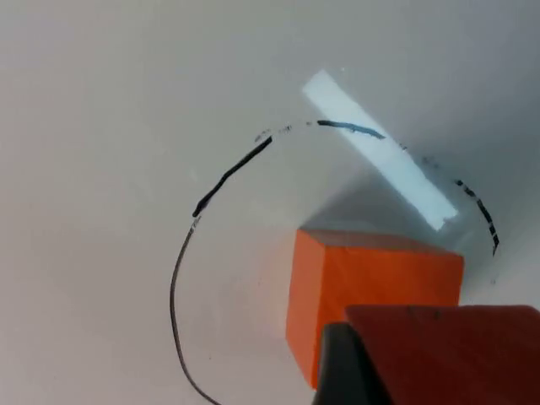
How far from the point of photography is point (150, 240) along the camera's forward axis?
0.700 ft

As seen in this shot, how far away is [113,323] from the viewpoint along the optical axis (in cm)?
21.4

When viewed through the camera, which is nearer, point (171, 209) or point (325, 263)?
point (325, 263)

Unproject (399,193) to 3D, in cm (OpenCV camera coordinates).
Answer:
(5.5, -0.8, 22.6)

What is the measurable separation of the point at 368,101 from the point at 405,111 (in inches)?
0.67

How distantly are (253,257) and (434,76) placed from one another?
0.362 ft

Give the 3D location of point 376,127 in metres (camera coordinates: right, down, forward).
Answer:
(0.045, -0.036, 0.223)

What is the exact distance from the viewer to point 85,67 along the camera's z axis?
207mm

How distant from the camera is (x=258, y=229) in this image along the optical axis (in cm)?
21.8

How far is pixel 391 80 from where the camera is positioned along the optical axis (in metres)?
0.223

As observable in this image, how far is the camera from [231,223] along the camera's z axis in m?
0.217

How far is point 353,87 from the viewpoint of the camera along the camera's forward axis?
0.221 metres

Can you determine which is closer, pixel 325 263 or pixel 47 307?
pixel 325 263

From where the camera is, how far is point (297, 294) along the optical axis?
20.3cm

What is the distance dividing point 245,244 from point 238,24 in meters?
0.091

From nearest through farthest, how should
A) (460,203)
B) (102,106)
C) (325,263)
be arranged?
(325,263) < (102,106) < (460,203)

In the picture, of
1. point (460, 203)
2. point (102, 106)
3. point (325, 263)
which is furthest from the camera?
point (460, 203)

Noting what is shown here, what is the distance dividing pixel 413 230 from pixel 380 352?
0.441 ft

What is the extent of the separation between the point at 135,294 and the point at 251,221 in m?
0.056

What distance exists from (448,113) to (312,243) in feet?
0.303

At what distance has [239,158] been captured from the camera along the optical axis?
216 millimetres

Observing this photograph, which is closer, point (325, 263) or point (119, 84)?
point (325, 263)

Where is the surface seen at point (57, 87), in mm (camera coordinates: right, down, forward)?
(-85, -49, 207)
